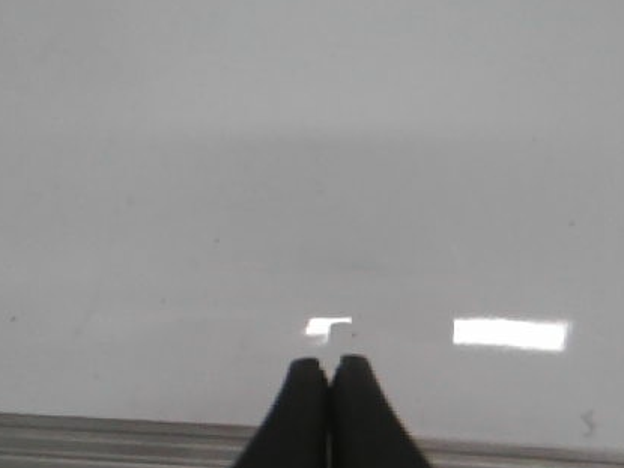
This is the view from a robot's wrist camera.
**Question:** What's the distance to the whiteboard at (298, 136) from the camera position, in inches? Digits only.
**Answer:** 6.6

**Question:** What's the distance to the surface at (190, 62) from the camera position, in inches? Digits only.
**Answer:** 6.8

**Question:** What's the distance to the surface at (430, 200) from the camera position, in inches? Digits only.
**Answer:** 6.5

**Question:** What's the distance to the surface at (302, 411) from the camera position, in inches? Digits only.
**Answer:** 3.7

**Question:** What's the distance to the surface at (299, 119) from the camera position, in inches? Digits only.
**Answer:** 6.6

**Question:** What's the distance to the surface at (355, 14) from the camera position, in inches? Digits only.
**Answer:** 6.6

**Question:** Please tell me the depth of the surface at (163, 258) as seen from the camera. [inches] Digits only.
**Answer:** 6.7

**Question:** The surface at (232, 30) — depth, in inches? Digits only.
**Answer:** 6.7

